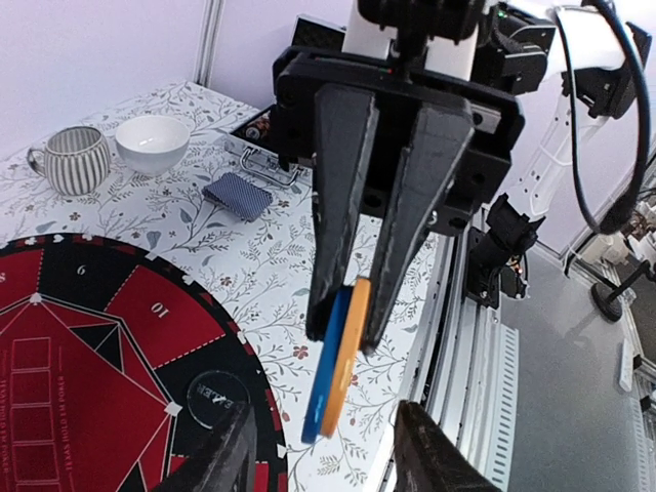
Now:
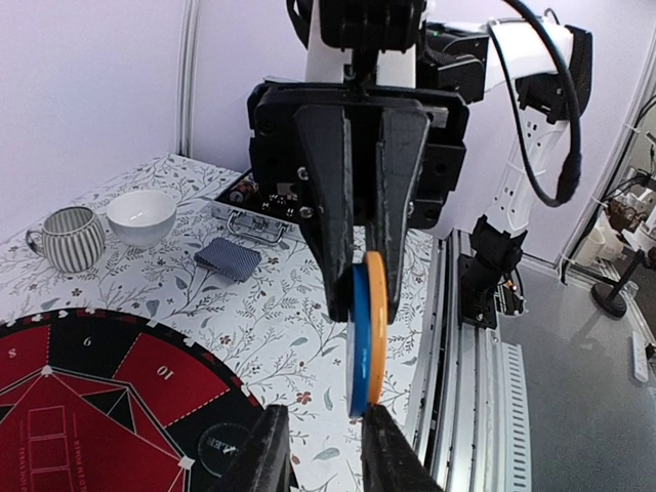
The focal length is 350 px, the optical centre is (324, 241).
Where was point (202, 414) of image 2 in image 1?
[194, 358]
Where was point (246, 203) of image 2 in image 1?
[262, 141]
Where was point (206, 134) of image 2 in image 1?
[228, 65]
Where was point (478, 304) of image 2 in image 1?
[483, 281]
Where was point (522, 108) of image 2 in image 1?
[566, 96]
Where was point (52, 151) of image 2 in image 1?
[65, 67]
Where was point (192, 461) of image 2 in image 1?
[179, 408]
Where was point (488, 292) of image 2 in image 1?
[496, 271]
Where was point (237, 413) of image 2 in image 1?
[230, 361]
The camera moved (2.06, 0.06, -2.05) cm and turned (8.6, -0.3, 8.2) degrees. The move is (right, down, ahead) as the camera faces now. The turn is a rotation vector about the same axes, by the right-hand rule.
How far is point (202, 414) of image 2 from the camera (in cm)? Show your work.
In image 1: (194, 358)
Lens distortion: too large to triangulate
Depth by eye ≈ 32.2 cm
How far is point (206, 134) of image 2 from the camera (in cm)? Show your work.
In image 1: (228, 65)
Lens distortion: too large to triangulate
Depth by eye ≈ 86.6 cm
